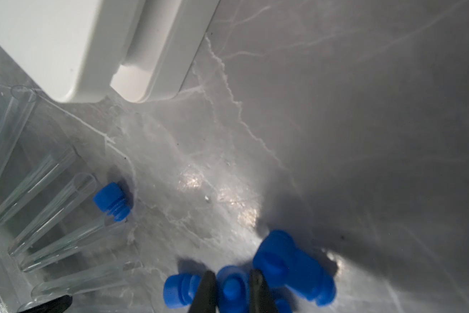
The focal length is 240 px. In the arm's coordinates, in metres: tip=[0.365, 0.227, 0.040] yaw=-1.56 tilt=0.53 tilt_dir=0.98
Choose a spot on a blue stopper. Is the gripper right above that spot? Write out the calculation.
Blue stopper: at (231, 294)
Where the gripper would land: (251, 247)
Gap right in the picture ≈ 0.007 m (measured in the arm's xy plane; from this camera angle, the point appears left of the landing spot)
Gap up in the picture ≈ 0.006 m (measured in the arm's xy plane; from this camera angle, the point appears below the landing spot)
Picture right, in the arm's axes = (cos(yaw), sin(yaw)) = (cos(-1.56), sin(-1.56)) = (0.011, -1.000)
Picture up, in the arm's axes = (-sin(yaw), cos(yaw)) = (1.000, 0.011)
Move = gap right * picture right + gap up * picture up = 0.007 * (0.011, -1.000) + 0.006 * (1.000, 0.011) = (0.006, -0.007) m
Target = tip + move = (0.365, 0.227) + (0.006, -0.007) = (0.371, 0.220) m
Length of the move = sqrt(0.006^2 + (-0.007)^2) = 0.009 m
Lined up (within 0.02 m)? 0.009 < 0.02, so yes
